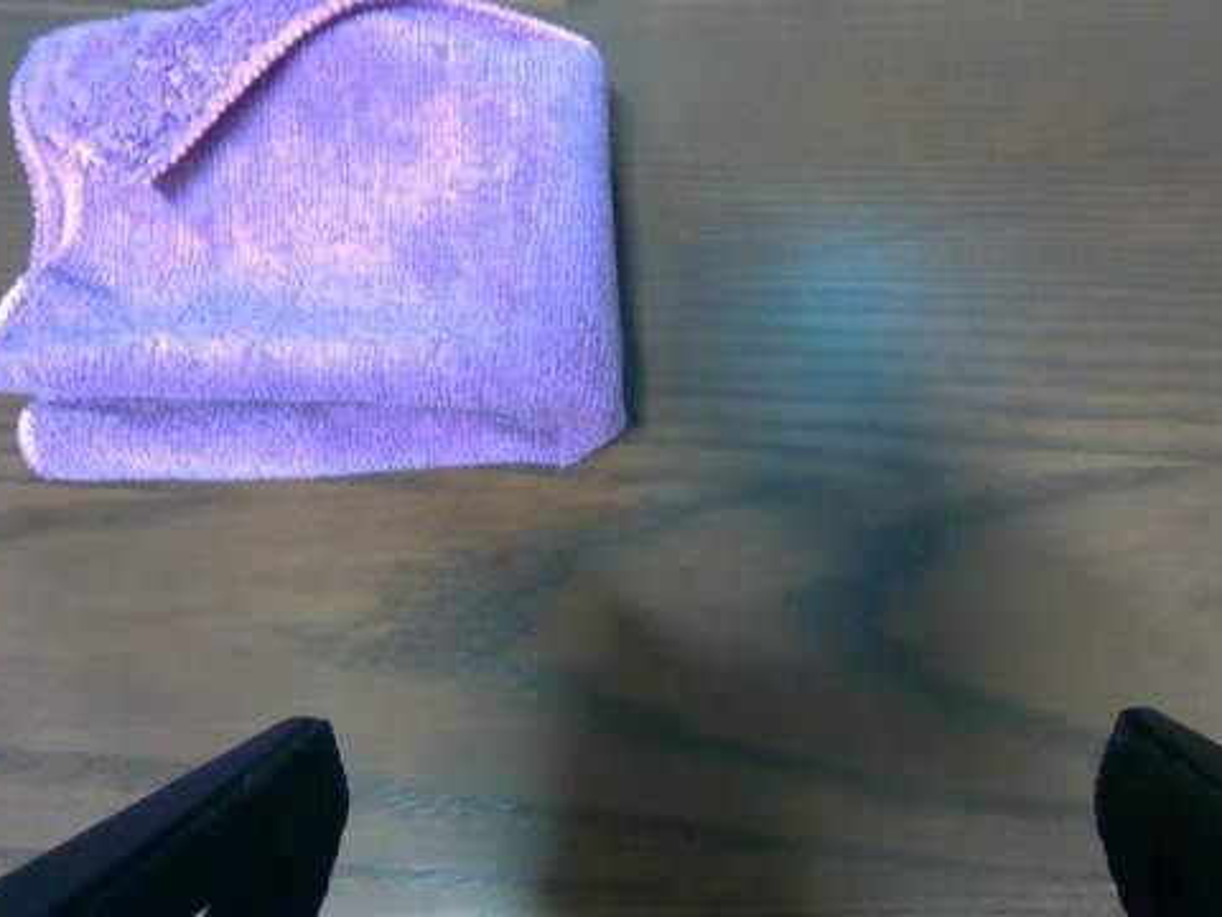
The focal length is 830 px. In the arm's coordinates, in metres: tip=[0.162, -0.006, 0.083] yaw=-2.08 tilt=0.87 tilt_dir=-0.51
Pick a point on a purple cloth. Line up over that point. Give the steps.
Purple cloth: pixel (306, 304)
Going straight down, the gripper lands at: (698, 789)
Gap right in the image ≈ -0.097 m
Gap up in the image ≈ 0.105 m
Image right, in the arm's axes = (cos(yaw), sin(yaw)) = (cos(-2.08), sin(-2.08)) = (-0.487, -0.873)
Image up, in the arm's axes = (-sin(yaw), cos(yaw)) = (0.873, -0.487)
Move = gap right × image right + gap up × image up = -0.097 × (-0.487, -0.873) + 0.105 × (0.873, -0.487) = (0.139, 0.034) m
New position = tip + move = (0.162, -0.006) + (0.139, 0.034) = (0.301, 0.028) m
Distance to move = √(0.139² + 0.034²) = 0.143 m
Lined up to begin with (within 0.02 m)? 0.143 ≥ 0.02, so no
